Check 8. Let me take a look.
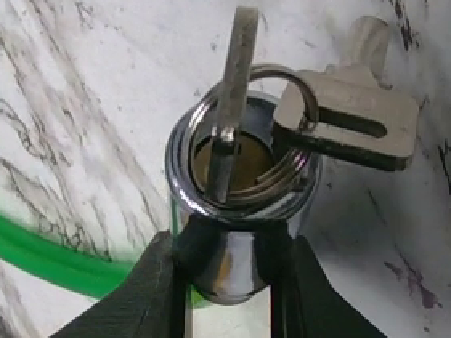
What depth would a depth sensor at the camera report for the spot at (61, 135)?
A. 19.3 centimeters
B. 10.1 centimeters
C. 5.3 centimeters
A
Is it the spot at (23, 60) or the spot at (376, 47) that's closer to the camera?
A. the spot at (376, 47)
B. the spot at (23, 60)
A
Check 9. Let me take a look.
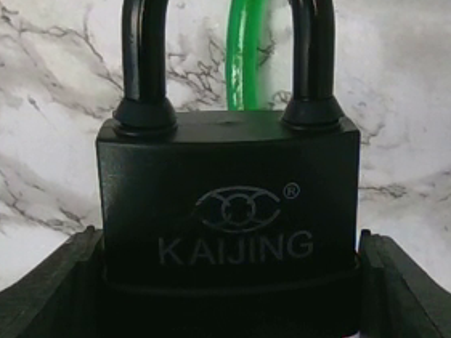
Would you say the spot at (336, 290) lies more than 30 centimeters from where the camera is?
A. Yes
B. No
B
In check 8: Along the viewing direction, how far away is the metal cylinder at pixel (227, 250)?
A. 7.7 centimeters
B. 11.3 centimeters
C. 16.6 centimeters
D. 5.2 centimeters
B
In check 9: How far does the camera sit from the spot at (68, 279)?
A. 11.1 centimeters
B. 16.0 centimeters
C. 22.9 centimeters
A
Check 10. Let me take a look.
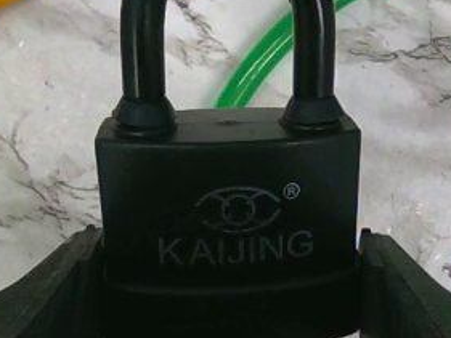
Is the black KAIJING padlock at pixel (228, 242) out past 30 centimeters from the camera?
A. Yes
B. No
B
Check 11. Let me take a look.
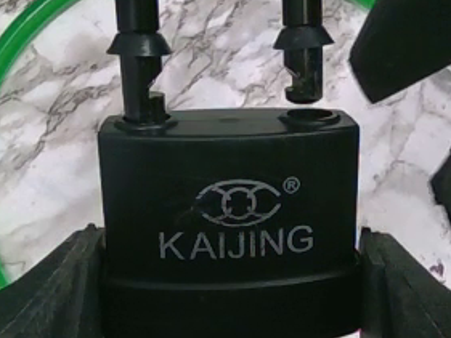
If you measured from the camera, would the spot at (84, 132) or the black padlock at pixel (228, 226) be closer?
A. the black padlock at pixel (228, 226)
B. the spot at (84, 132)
A
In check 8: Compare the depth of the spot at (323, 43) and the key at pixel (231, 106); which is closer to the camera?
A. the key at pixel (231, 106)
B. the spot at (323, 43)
A
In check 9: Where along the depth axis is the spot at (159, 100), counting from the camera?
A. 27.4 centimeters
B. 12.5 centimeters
B
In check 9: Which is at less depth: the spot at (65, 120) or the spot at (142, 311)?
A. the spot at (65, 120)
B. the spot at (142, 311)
B
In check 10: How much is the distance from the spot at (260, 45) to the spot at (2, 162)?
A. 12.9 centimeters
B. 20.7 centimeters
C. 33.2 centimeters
A
